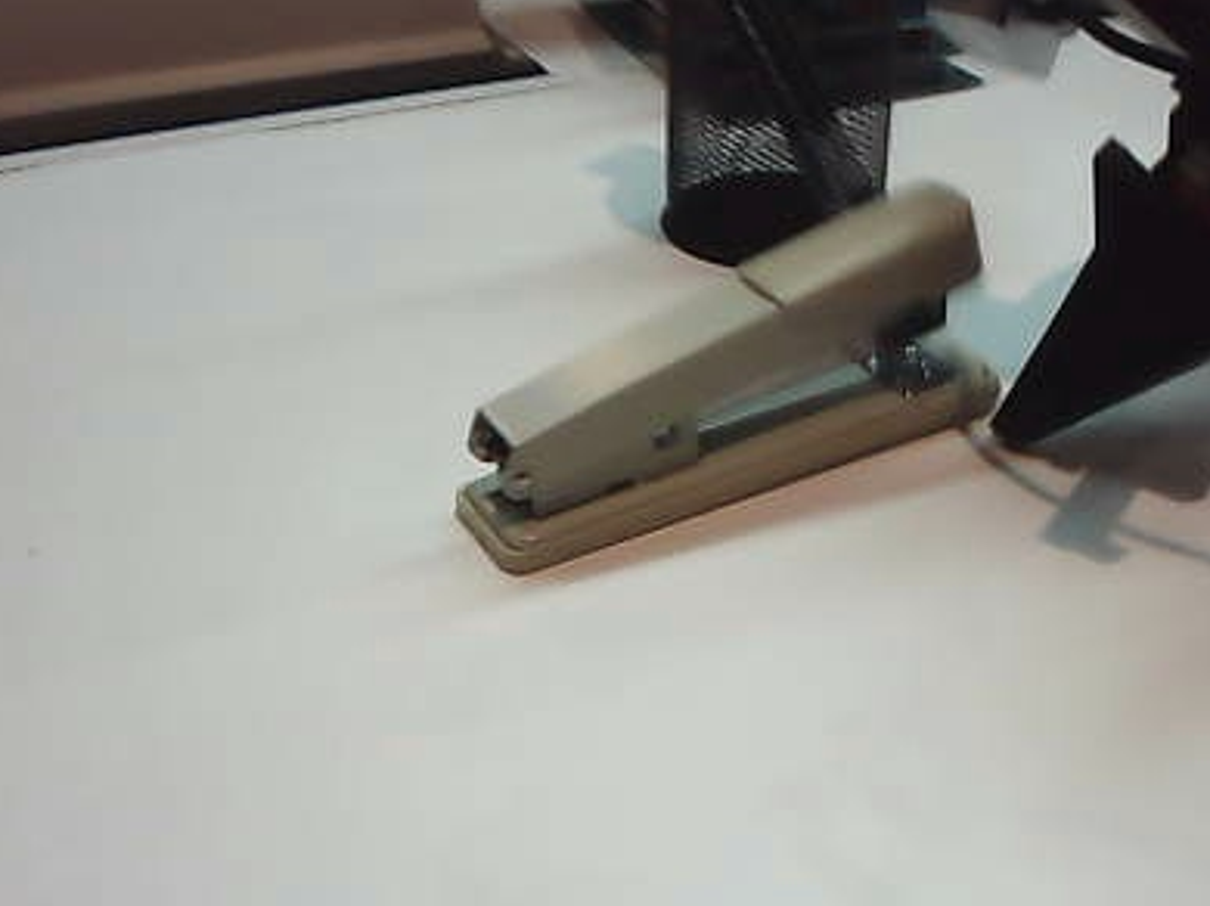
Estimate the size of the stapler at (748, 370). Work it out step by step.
Real span ≈ 13.0 cm
Opposite edges: (485, 461), (940, 304)
Span in pixels = sqrt((940 - 485)^2 + (461 - 304)^2) = 481 px
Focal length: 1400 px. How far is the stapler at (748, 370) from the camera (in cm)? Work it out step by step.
Depth = focal length * real span / span in pixels = 1400 * 13.0 / 481 = 37.8 cm
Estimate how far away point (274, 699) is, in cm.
31.2
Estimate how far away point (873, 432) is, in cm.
39.1
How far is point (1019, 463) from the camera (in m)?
0.392
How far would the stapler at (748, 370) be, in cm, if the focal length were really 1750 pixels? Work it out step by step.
Depth = focal length * real span / span in pixels = 1750 * 13.0 / 481 = 47.3 cm
